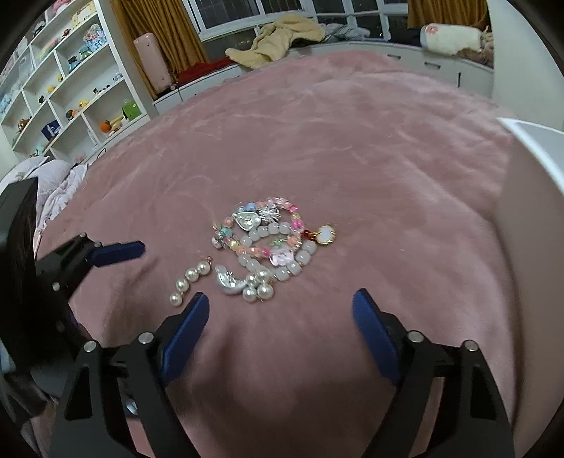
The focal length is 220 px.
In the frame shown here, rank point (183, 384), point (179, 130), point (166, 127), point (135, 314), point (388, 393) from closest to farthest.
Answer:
point (388, 393), point (183, 384), point (135, 314), point (179, 130), point (166, 127)

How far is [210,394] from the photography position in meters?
0.11

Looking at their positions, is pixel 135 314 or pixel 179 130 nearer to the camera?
pixel 135 314

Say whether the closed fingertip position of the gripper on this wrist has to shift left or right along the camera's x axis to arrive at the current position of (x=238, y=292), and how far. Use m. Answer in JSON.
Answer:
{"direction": "left", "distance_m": 0.033}

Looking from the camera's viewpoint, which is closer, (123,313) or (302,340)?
(302,340)

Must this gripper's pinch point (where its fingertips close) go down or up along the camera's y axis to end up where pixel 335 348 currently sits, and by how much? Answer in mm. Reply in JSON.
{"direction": "down", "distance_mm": 30}

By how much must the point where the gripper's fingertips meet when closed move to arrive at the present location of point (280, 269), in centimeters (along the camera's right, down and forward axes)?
(-0.3, -1.1, 2.8)

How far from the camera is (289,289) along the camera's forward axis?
145 mm

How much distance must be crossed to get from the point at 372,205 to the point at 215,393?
183 mm

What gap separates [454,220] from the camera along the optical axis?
13.5 centimetres

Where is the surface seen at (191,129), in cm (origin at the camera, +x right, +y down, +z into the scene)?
(-17.6, -20.3, 35.9)

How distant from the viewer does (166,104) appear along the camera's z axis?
121.9cm

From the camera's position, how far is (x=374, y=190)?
0.18 meters

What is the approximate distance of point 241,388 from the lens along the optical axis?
0.11 metres

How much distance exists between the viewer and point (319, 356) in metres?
0.11

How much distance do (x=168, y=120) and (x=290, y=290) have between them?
1.752 feet

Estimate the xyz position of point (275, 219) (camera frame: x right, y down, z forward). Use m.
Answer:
(-0.006, -0.013, 0.188)

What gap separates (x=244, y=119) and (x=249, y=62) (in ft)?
4.57

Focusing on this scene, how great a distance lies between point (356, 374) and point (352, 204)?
130 millimetres

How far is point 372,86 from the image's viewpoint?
32.5 cm

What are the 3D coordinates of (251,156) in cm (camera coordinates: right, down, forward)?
(-3.8, -9.7, 25.8)

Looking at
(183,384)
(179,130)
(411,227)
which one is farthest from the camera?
(179,130)

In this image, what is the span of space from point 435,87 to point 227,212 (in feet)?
1.72

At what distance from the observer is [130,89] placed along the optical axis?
80.8 centimetres

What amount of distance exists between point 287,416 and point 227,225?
0.17m

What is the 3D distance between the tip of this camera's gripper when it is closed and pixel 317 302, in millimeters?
23
